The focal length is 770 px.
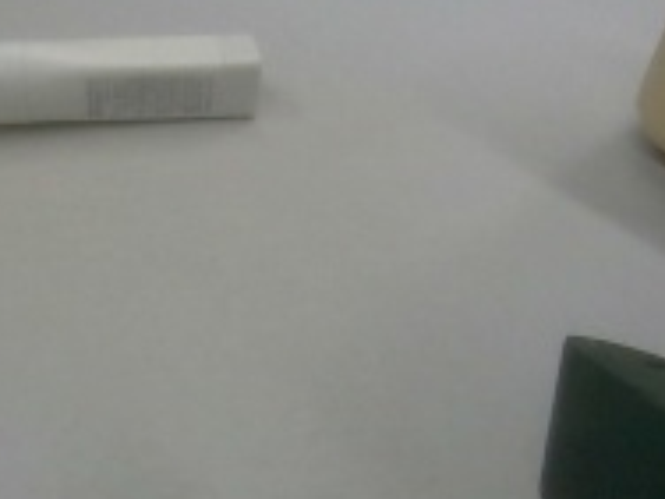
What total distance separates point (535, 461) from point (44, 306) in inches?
4.61

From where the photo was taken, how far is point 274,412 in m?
0.17

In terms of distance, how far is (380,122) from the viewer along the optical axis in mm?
258

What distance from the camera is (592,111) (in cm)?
27.7

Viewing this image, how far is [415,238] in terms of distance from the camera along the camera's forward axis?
217 millimetres

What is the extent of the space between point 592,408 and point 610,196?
0.16m

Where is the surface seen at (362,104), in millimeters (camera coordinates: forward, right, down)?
(264, 8, -47)

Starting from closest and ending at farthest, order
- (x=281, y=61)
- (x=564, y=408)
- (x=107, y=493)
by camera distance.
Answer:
(x=564, y=408), (x=107, y=493), (x=281, y=61)

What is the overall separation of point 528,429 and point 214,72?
13.6 centimetres

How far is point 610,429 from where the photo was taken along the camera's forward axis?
9.1 centimetres

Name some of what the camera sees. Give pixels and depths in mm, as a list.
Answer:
- white tube [114,76]: 227 mm

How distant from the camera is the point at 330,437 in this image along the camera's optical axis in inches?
6.51

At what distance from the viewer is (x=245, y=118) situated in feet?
0.82

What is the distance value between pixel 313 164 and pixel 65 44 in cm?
8.3

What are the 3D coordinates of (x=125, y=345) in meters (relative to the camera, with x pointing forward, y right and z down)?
(0.175, -0.049, 0.022)

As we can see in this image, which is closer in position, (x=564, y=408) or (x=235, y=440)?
(x=564, y=408)

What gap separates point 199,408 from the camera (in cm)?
16.5

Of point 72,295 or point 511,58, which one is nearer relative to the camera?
point 72,295
